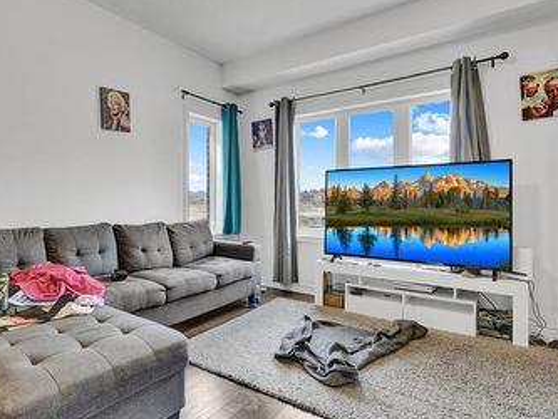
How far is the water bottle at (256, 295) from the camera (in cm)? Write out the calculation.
Opposite edges: (255, 285), (255, 307)
True size: about 21.9 cm
Apparent size = 307 - 285 = 22 px
Focal length: about 360 px
Distance = focal length * true size / apparent size = 360 * 21.9 / 22 = 358.4 cm
